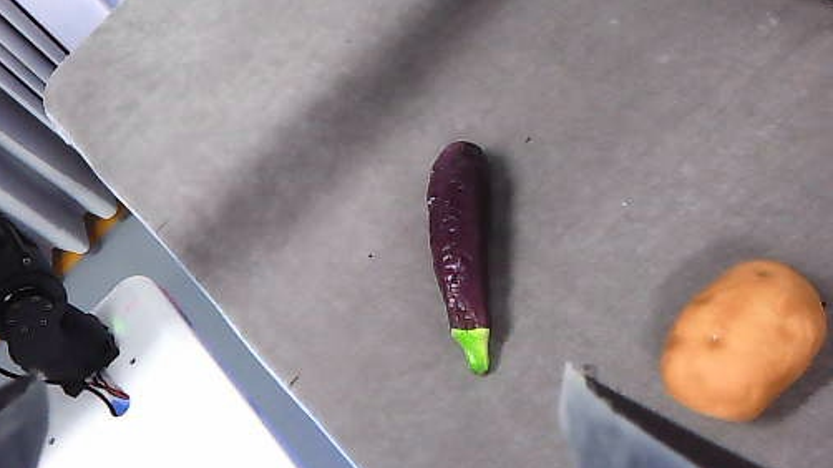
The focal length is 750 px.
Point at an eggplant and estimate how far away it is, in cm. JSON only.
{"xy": [460, 241], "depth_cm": 49.4}
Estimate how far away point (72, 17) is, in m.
1.49
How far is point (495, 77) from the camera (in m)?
0.59
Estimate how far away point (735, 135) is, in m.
0.48
